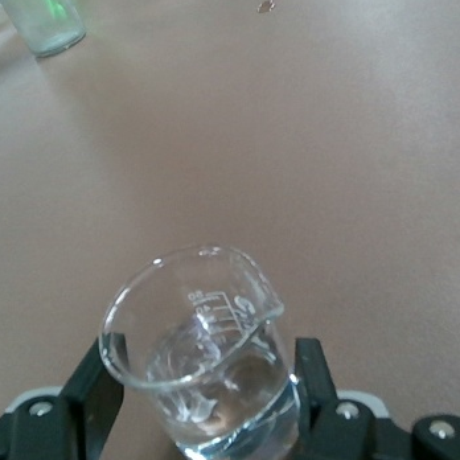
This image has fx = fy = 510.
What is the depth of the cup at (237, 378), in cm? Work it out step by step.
Physical span ≈ 6.8 cm
Endpoints: (141, 271), (294, 441)
Span in pixels = √((294 - 141)² + (441 - 271)²) = 229 px
Depth = focal length × physical span / span in pixels = 510 × 6.8 / 229 = 15.1 cm
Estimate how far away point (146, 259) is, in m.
0.248
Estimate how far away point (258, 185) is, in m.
0.269
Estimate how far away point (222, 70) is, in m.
0.400
